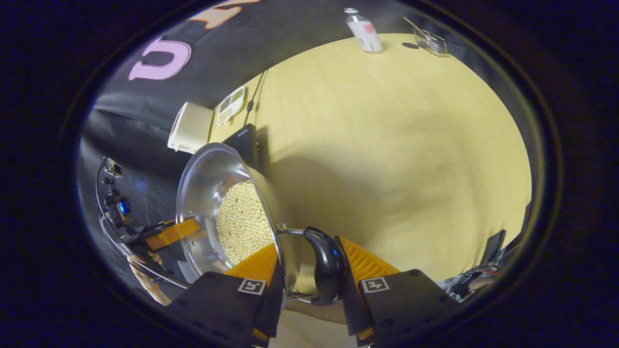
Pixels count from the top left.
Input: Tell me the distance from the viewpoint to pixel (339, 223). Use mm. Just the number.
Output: 255
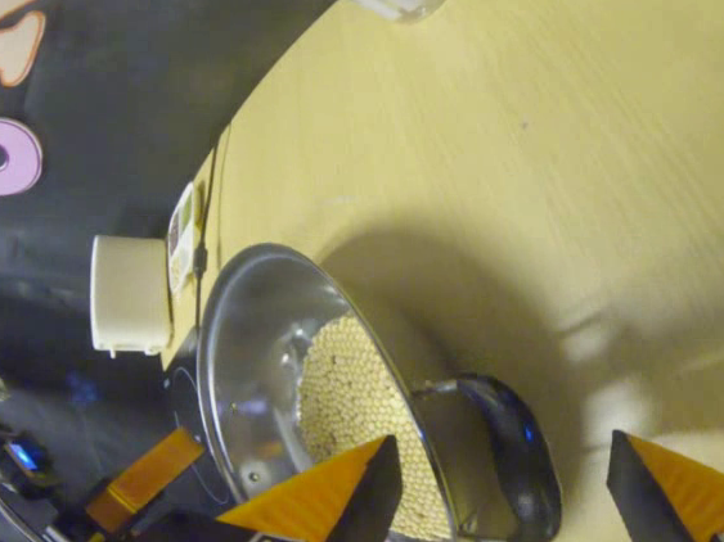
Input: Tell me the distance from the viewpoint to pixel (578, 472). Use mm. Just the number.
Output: 158
